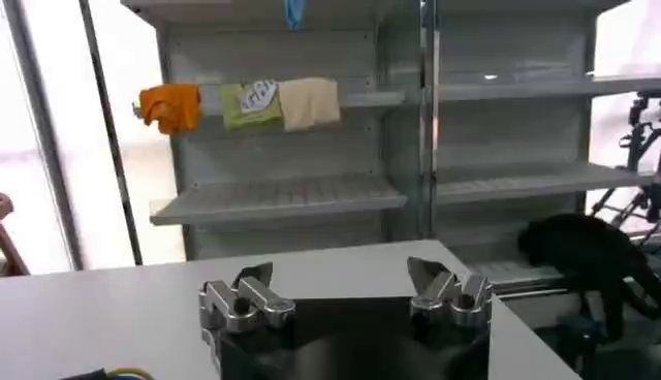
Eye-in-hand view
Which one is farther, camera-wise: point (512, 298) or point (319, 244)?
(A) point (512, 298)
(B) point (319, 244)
(B) point (319, 244)

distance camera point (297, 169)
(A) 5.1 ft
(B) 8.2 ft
(A) 5.1 ft

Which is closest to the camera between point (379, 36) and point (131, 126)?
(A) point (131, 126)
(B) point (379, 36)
(B) point (379, 36)

